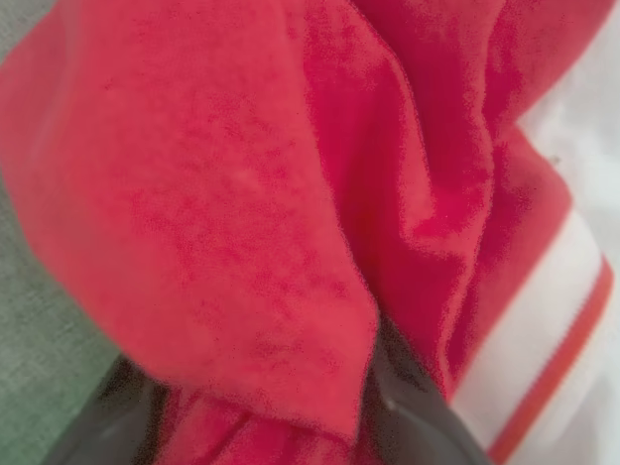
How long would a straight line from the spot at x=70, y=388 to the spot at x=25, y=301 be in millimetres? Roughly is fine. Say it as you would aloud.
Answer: twenty millimetres
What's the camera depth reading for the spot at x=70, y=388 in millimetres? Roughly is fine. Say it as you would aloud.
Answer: ninety millimetres
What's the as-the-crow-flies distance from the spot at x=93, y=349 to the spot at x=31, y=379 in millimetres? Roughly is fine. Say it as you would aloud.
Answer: thirteen millimetres
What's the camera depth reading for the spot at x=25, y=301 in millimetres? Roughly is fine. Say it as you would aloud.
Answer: ninety-three millimetres
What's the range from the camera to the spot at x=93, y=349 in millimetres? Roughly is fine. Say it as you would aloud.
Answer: ninety-five millimetres
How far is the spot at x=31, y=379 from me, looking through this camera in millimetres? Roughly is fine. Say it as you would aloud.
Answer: eighty-eight millimetres
